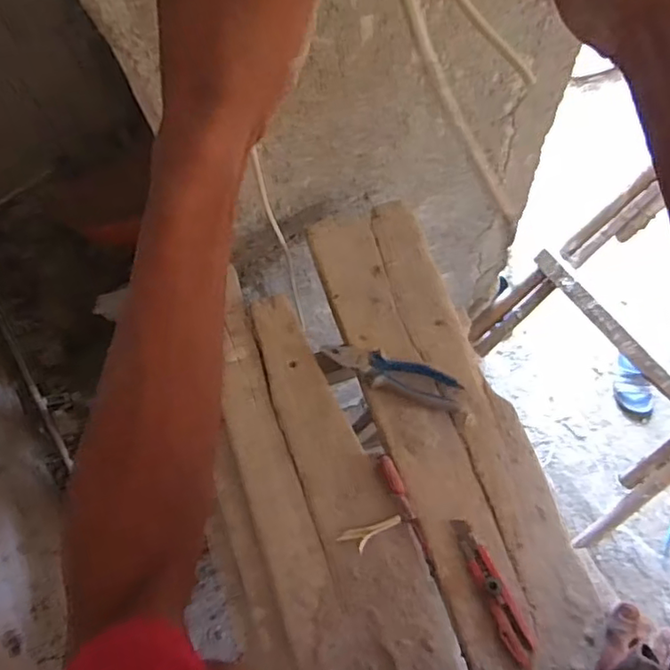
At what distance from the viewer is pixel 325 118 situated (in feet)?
2.782

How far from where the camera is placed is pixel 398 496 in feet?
2.369

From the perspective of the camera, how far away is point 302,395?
2.618 ft

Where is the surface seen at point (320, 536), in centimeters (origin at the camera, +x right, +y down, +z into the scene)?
(-1.7, 24.8, 72.4)

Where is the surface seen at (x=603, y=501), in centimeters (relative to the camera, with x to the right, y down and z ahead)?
(84.6, 52.3, 182.2)

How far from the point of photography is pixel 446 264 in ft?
4.596

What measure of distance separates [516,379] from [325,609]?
1.499 meters

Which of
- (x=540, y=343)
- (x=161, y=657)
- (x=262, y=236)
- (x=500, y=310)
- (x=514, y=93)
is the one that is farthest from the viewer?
(x=540, y=343)

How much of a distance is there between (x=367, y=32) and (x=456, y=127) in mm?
305

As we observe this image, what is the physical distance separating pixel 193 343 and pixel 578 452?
187.4 centimetres

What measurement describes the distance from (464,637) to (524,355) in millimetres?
1448

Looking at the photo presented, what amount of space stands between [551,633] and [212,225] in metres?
0.619

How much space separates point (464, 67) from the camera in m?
0.944

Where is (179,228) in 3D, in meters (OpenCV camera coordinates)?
(-0.065, -0.044, 0.265)

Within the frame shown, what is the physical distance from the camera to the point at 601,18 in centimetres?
26.8

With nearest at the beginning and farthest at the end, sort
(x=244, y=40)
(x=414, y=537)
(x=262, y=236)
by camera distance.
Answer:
(x=244, y=40) → (x=414, y=537) → (x=262, y=236)

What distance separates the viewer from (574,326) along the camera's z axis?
195.4 centimetres

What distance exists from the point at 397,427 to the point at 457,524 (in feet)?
0.474

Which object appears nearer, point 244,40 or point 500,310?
point 244,40

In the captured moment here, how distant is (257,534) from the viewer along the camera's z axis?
2.420ft

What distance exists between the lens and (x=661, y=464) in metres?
1.567

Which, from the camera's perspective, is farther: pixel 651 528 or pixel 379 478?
pixel 651 528

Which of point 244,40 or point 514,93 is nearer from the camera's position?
point 244,40
